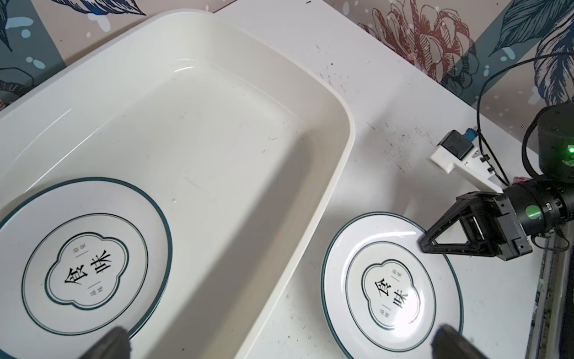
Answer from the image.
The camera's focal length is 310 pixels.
**Tell me the distance between the camera and the cream plastic bin at (223, 123).**
about 47.0 centimetres

**Estimate depth: the black emblem at (72, 273).**
about 32.2 centimetres

**Length of the straight line joining the cream plastic bin at (223, 123) and pixel (94, 143)?**
about 17.5 centimetres

